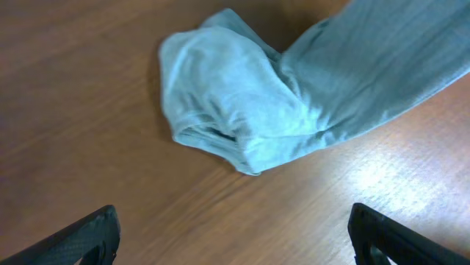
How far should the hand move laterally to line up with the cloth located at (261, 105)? 2.8 cm right or so.
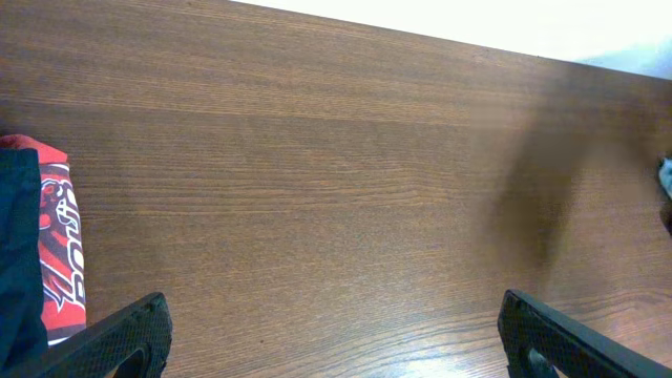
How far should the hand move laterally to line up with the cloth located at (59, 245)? 19.3 cm left or so.
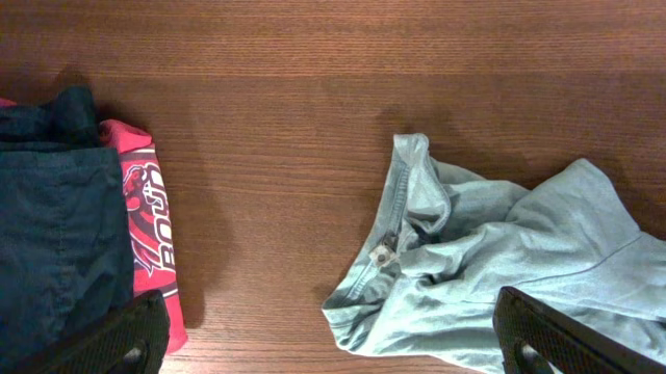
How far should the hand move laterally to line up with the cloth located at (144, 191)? 15.8 cm left or so.
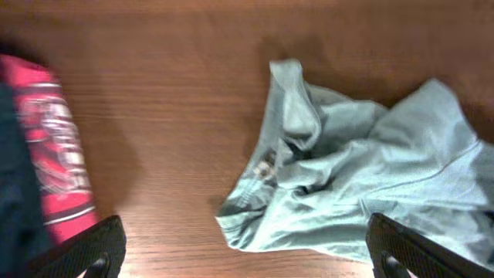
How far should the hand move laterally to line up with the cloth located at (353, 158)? 9.3 cm right or so.
